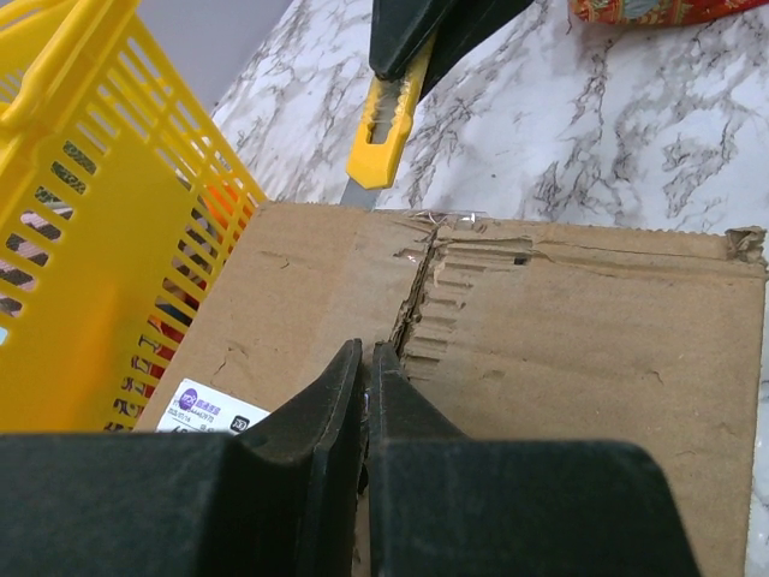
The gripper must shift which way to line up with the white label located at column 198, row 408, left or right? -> Left.
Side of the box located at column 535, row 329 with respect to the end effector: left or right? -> Right.
